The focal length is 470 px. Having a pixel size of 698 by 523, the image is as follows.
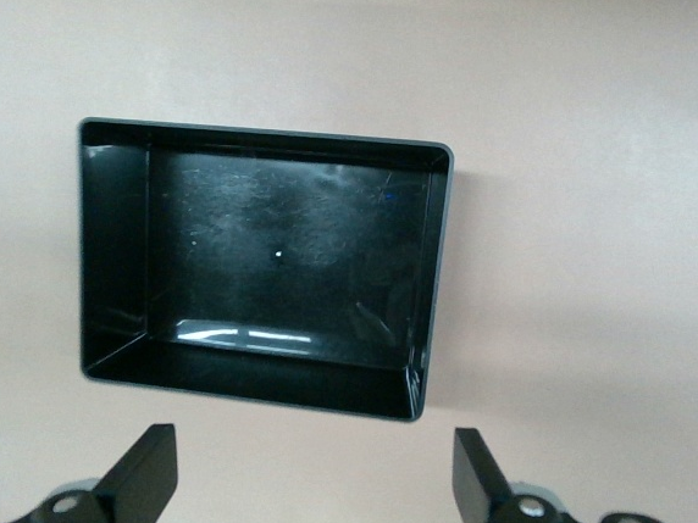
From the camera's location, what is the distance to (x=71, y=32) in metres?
0.499

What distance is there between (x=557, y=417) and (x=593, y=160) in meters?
0.272

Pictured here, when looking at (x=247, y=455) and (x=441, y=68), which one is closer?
(x=441, y=68)

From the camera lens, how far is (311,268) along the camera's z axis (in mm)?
508

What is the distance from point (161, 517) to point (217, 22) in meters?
0.575

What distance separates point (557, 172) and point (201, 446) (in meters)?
0.497

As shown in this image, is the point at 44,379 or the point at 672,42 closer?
the point at 672,42

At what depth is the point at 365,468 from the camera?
53.5 cm

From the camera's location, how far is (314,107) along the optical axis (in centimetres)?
48.4

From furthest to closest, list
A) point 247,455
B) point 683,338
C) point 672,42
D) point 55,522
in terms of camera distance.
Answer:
1. point 247,455
2. point 683,338
3. point 672,42
4. point 55,522

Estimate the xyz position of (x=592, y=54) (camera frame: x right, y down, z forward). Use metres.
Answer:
(0.233, -0.198, 0.449)

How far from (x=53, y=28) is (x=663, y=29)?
2.009 ft

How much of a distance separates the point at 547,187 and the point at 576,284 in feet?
0.344

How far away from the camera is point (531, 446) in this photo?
1.675ft

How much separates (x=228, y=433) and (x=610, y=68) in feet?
1.830

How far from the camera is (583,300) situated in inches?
19.00

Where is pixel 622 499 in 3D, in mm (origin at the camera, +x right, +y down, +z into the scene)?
(300, 261, 508)

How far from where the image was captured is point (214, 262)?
0.520m

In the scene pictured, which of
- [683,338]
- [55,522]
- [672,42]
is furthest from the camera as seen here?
[683,338]

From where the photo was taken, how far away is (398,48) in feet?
1.533

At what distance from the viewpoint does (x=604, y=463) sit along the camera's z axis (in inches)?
19.86

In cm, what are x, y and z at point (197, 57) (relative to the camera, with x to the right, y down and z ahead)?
(-15.7, -21.1, 49.0)
